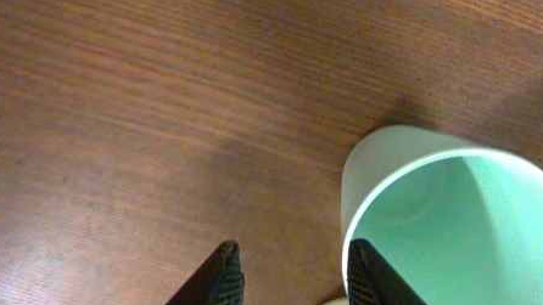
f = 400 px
How far must I push the gripper forward so the fingertips line up with the green cup @ column 461, row 241? -> Around 6.3 centimeters
Is the green cup @ column 461, row 241 rightward of where the gripper currently is? -> Yep
